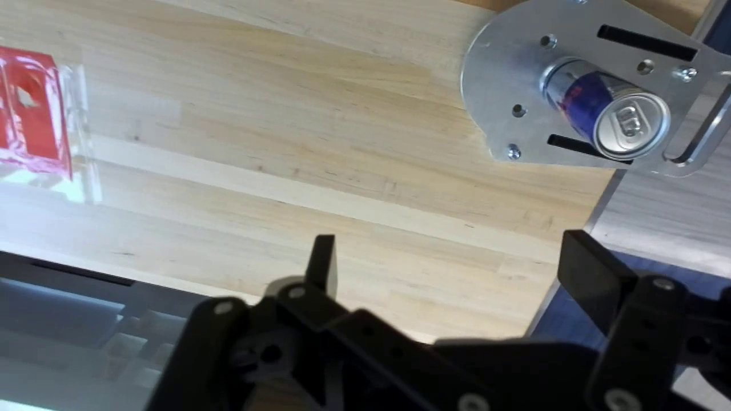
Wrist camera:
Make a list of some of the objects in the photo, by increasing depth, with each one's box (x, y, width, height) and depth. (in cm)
1. blue and silver can: [543, 59, 127, 101]; 31.7 cm
2. silver metal plate: [461, 0, 270, 176]; 42.3 cm
3. red plastic package: [0, 47, 73, 133]; 52.7 cm

